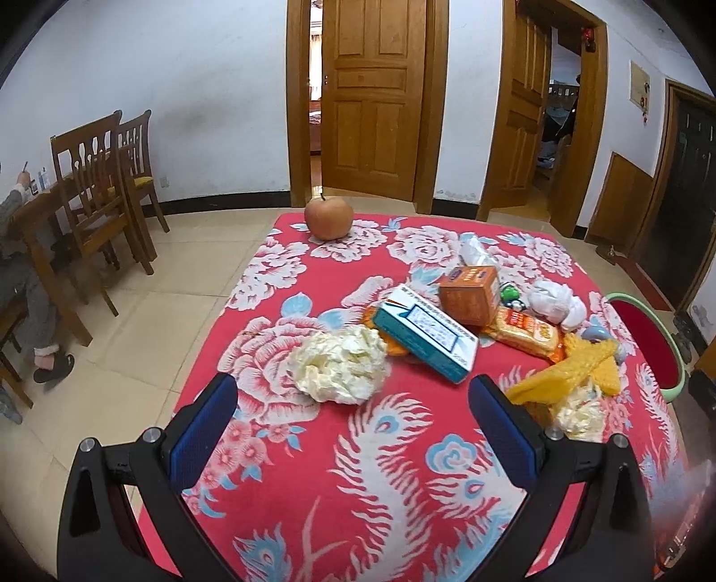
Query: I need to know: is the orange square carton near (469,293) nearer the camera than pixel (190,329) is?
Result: yes
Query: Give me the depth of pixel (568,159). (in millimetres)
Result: That's 1590 mm.
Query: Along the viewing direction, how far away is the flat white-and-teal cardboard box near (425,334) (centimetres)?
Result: It's 20.7 cm away.
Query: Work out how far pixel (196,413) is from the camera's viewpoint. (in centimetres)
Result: It's roughly 7.6 cm from the lens.
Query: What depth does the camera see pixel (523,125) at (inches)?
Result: Looks like 64.6 in.
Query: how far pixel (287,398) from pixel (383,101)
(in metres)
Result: It's about 2.049 m.
